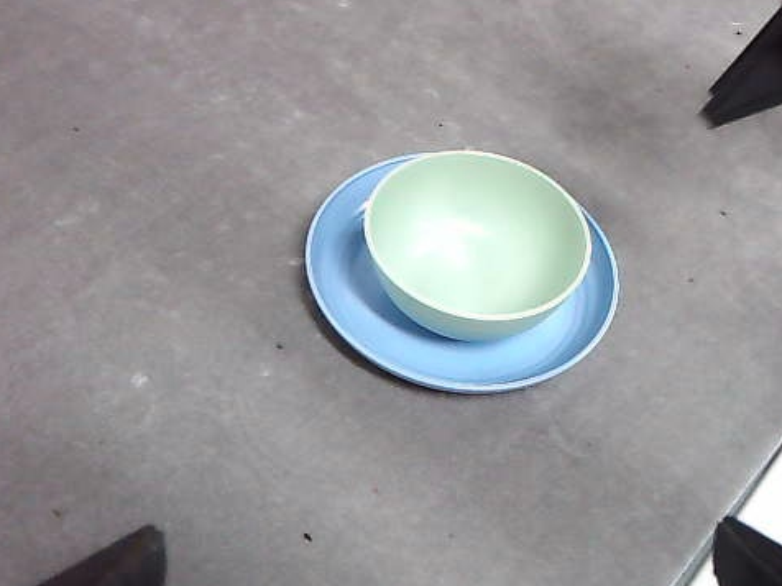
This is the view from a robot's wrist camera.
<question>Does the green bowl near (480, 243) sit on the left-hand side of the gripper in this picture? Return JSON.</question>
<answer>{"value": false}</answer>
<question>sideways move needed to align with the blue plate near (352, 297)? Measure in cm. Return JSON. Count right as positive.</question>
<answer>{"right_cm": -5.8}</answer>
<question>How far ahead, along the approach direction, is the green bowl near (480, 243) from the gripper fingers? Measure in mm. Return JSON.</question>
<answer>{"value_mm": 397}</answer>
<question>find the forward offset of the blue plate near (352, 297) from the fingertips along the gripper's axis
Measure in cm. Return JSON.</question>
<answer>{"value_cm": 34.9}</answer>
